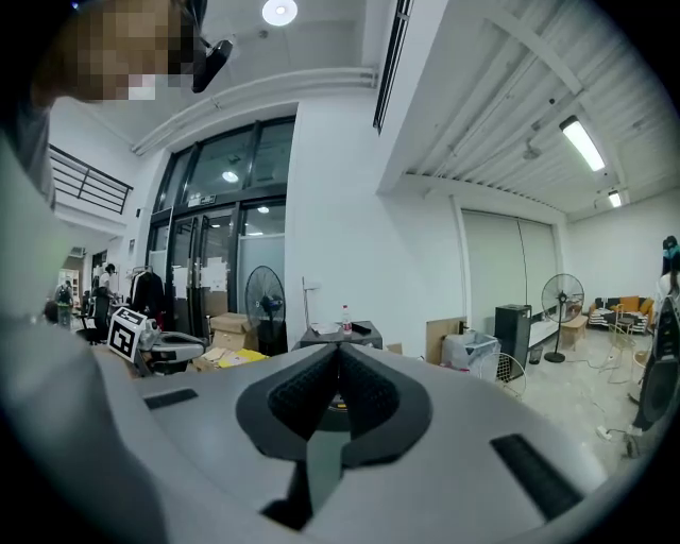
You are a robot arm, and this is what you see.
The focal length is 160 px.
The camera sees point (x=390, y=346) at a depth of 173 centimeters.
The camera sees the bottle seen at (x=344, y=318) at a depth of 119 centimeters.
The camera sees point (x=350, y=295) at a depth of 181 centimeters.
The camera sees point (x=425, y=344) at a depth of 175 centimeters.
The camera sees point (x=359, y=136) at a depth of 201 centimeters.
The camera sees point (x=221, y=183) at a depth of 233 centimeters.
Along the camera's viewing axis, point (x=303, y=242) is 187 centimeters out.
In this image, the depth of point (x=409, y=170) is roughly 179 centimeters.
